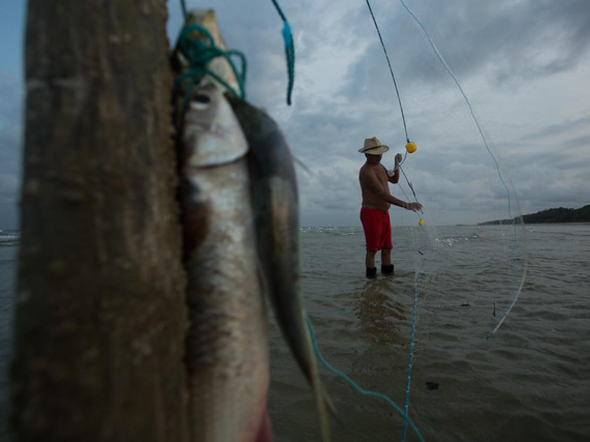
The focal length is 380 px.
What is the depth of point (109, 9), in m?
1.22
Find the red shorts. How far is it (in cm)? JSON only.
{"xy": [376, 229], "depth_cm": 450.1}
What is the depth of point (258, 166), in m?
1.41
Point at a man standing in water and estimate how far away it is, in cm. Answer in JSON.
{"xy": [378, 205], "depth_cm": 455.0}
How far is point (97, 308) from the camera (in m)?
1.17
